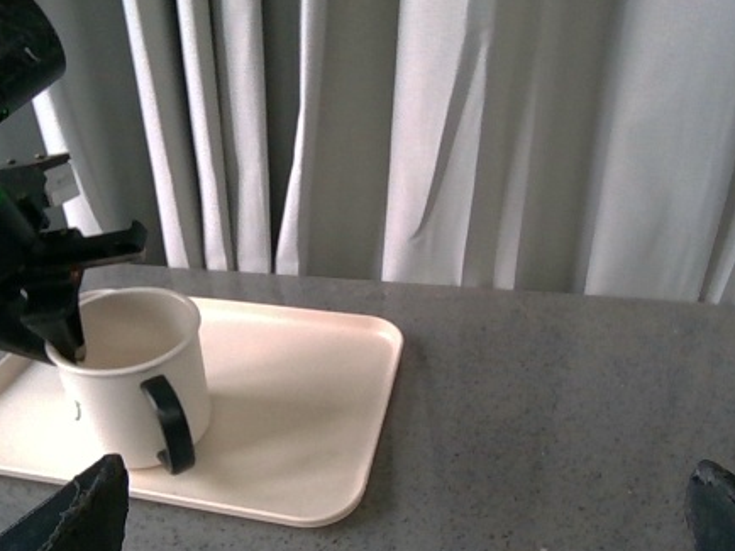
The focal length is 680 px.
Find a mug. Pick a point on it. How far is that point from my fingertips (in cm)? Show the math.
Where the fingertips would meet: at (405, 478), depth ≈ 10.0 cm
Mug: at (139, 394), depth ≈ 39.0 cm
Ahead = object depth - fingertip depth = 39.0 - 10.0 = 29.0 cm
Right of the fingertips ≈ -13.1 cm
Down from the fingertips ≈ 1.6 cm
Total distance = sqrt(ahead^2 + right^2 + down^2) = sqrt(29.0^2 + (-13.1)^2 + 1.6^2) = 31.9 cm
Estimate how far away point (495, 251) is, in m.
0.611
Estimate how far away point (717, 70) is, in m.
0.473
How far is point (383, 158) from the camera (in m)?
0.599
